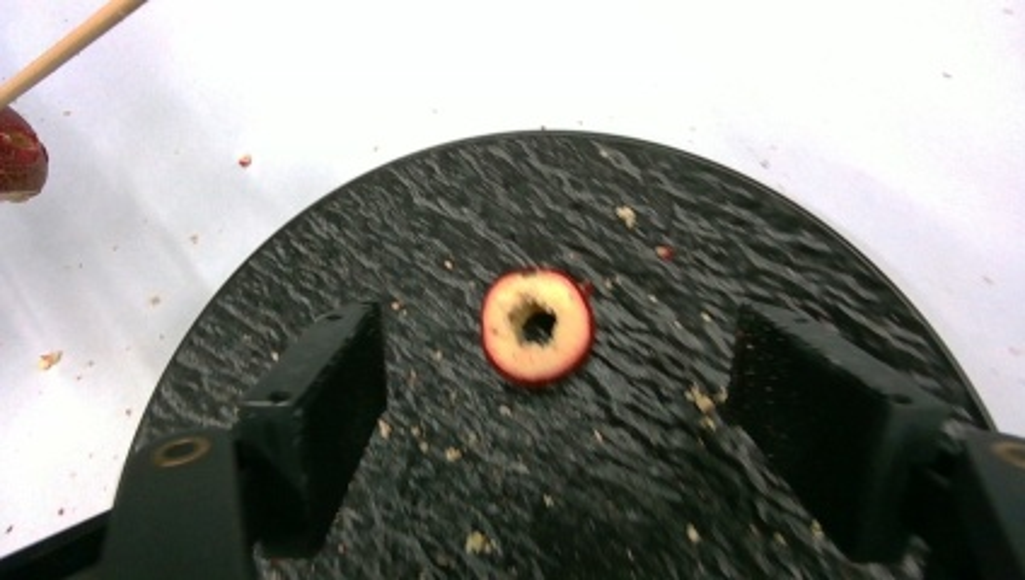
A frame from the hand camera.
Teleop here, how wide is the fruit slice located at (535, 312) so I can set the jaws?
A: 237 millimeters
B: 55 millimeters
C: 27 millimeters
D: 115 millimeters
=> C
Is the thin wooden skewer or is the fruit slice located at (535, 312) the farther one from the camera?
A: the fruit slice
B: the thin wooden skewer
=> B
